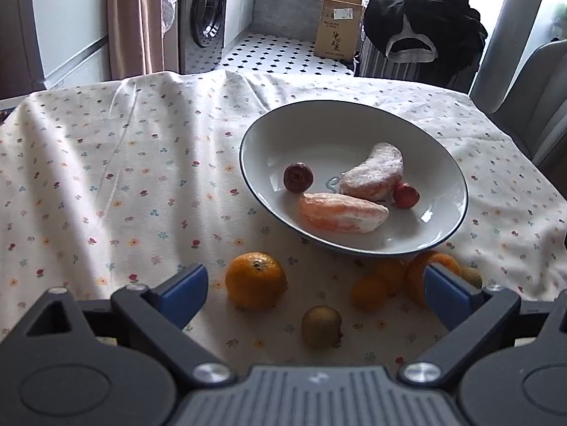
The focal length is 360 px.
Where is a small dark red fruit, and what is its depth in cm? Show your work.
Location: (298, 179)
Opposite edges: (283, 178), (313, 178)
Size in pixels = 313 - 283 = 30 px
Real size ≈ 2.6 cm
Distance from the camera = focal length * real size / size in pixels = 360 * 2.6 / 30 = 31.2 cm
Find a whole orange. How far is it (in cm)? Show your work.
Location: (255, 279)
Opposite edges: (226, 290), (284, 272)
Size in pixels = sqrt((284 - 226)^2 + (290 - 272)^2) = 61 px
Real size ≈ 4.0 cm
Distance from the camera = focal length * real size / size in pixels = 360 * 4.0 / 61 = 23.6 cm
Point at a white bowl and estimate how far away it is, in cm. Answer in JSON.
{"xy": [331, 137], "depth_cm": 37.8}
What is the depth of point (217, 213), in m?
0.291
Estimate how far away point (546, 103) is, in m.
1.028
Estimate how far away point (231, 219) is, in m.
0.293
